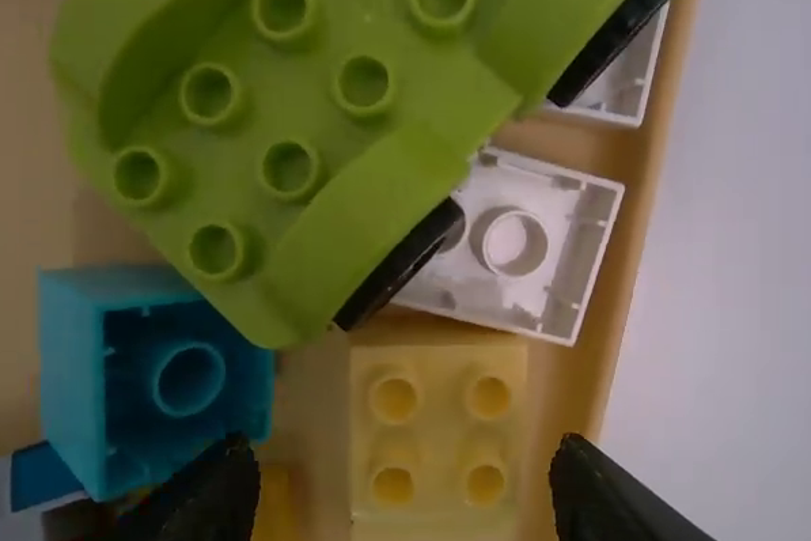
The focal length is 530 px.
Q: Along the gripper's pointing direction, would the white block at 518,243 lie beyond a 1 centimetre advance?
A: yes
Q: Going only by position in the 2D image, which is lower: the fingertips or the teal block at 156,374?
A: The fingertips are lower in the 2D image.
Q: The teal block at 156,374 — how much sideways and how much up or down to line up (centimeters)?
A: Shift 4.1 centimetres left and 1.9 centimetres up.
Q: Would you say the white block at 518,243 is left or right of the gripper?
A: For the white block at 518,243, it's right.
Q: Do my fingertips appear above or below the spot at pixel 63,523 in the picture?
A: The fingertips appear above the spot at pixel 63,523 in the picture.
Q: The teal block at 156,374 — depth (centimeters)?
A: The camera is 8.7 centimetres from the teal block at 156,374.
